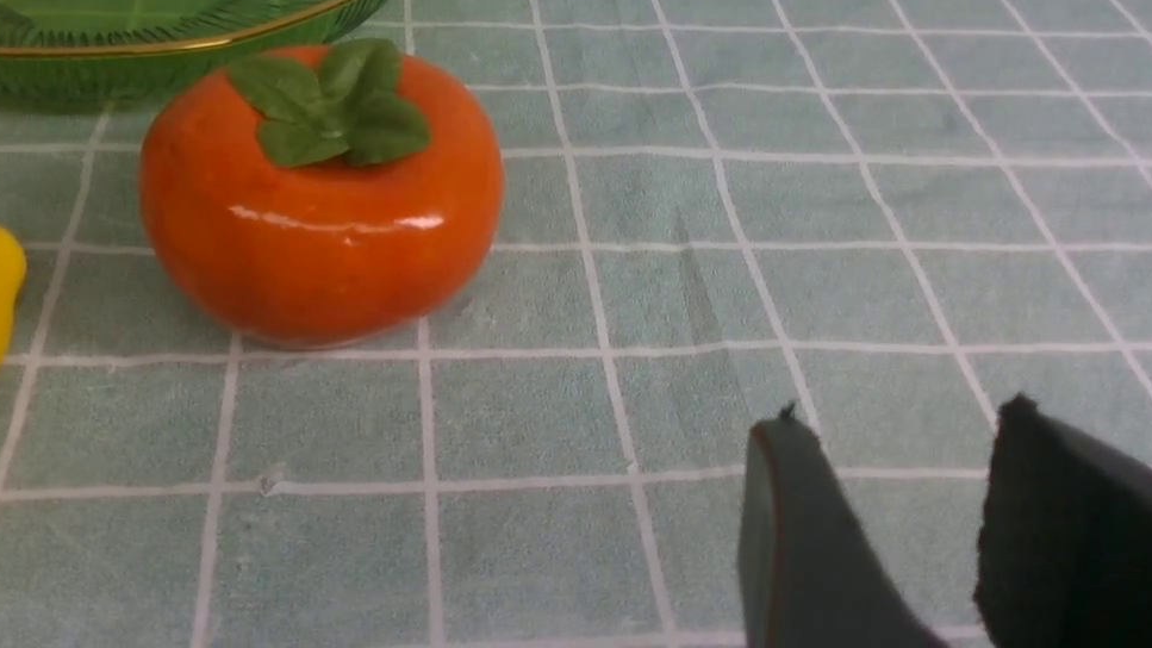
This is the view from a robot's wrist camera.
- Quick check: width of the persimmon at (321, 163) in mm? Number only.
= 86
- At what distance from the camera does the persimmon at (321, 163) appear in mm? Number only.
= 248
